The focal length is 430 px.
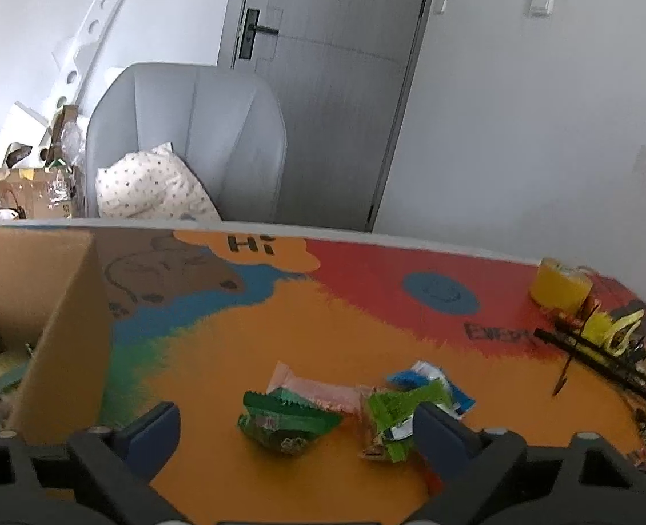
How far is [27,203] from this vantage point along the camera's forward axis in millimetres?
1415

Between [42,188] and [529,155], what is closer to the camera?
[529,155]

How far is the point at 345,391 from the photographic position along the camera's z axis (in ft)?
0.87

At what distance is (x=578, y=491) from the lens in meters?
0.06

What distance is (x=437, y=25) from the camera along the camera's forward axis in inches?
63.89

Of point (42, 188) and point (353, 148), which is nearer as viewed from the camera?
point (42, 188)

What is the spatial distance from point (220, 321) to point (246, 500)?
0.544 feet

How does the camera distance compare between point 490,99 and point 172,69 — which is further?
point 490,99

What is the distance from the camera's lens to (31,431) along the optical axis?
0.371 ft

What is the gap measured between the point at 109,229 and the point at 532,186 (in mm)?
1079

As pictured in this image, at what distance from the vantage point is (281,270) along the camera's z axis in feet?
1.42

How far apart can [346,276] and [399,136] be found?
166.9 cm

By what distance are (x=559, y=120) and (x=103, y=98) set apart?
1.15 metres

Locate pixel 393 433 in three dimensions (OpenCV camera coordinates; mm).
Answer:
(43, 100, 235)

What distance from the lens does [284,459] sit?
0.759ft

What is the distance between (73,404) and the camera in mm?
161

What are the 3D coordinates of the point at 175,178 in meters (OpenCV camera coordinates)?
(-0.323, -0.192, 0.894)

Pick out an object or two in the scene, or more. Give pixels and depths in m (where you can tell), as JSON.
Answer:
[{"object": "pink packet", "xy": [311, 388]}, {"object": "cardboard box", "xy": [68, 325], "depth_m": 0.166}, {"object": "blue packet", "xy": [459, 397], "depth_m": 0.282}, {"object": "dark green packet", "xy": [286, 425], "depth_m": 0.210}, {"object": "light green wrapper", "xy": [397, 416], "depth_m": 0.243}]
